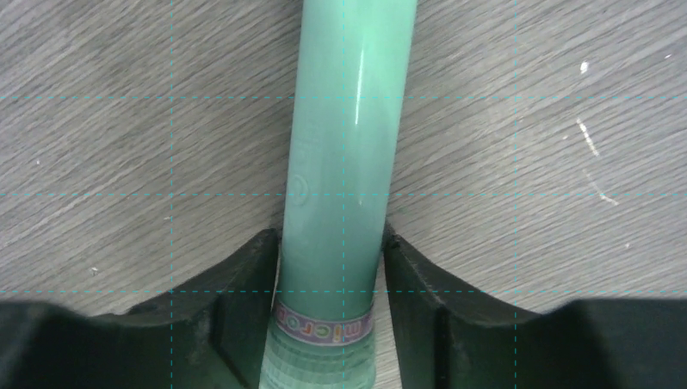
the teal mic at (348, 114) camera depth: 4.4 inches
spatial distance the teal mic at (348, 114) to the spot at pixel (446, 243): 2.8 inches
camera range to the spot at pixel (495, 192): 5.6 inches
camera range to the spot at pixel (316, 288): 4.9 inches
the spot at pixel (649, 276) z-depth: 5.9 inches
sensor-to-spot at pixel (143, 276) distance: 6.3 inches
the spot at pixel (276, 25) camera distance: 5.0 inches
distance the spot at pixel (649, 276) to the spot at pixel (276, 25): 6.9 inches
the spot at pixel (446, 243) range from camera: 5.9 inches
